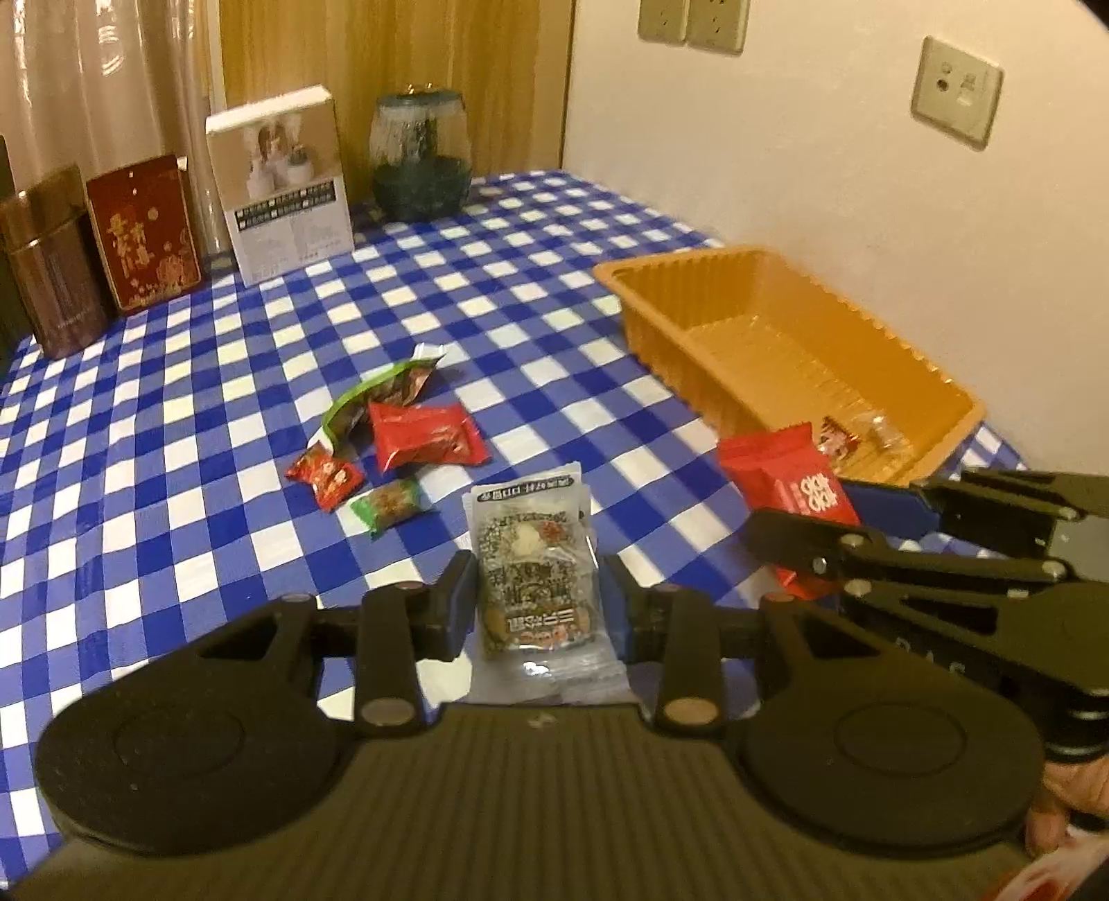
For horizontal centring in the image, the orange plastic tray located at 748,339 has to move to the left.
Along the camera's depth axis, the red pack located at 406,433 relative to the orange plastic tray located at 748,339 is closer.
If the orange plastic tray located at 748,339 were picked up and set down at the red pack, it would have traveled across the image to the left.
